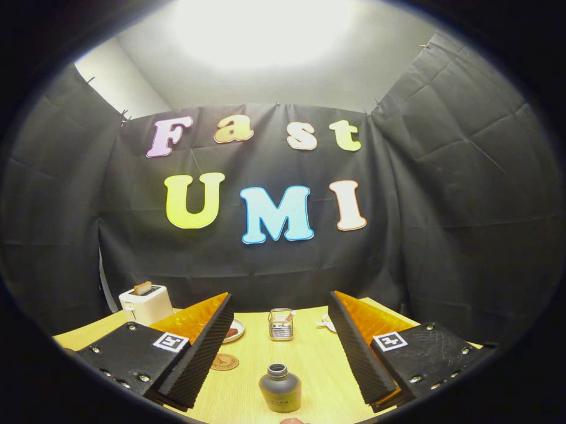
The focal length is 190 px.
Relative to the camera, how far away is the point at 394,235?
809mm

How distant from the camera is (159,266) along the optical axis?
31.51 inches

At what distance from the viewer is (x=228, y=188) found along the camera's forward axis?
89.3 centimetres

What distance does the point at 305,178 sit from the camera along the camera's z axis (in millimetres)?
909

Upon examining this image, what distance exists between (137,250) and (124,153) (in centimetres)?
79.0

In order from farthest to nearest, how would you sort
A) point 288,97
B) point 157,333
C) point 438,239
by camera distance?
point 288,97 > point 438,239 > point 157,333

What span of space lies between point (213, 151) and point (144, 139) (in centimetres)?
60.3

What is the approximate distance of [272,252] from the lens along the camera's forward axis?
0.825m

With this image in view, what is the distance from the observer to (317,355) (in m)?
0.358

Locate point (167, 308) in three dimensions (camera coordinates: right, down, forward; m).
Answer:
(-0.459, 0.433, 0.573)

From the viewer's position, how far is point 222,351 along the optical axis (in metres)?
0.386

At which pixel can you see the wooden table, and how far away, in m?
(312, 359), 0.345 m

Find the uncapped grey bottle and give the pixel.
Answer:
(280, 388)

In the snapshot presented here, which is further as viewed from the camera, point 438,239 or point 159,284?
point 159,284

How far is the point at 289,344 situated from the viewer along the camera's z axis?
43.4 cm

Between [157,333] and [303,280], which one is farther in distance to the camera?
[303,280]

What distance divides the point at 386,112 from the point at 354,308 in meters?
1.235

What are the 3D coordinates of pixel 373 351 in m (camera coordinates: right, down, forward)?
(0.042, 0.073, 0.058)

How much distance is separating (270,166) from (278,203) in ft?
0.723
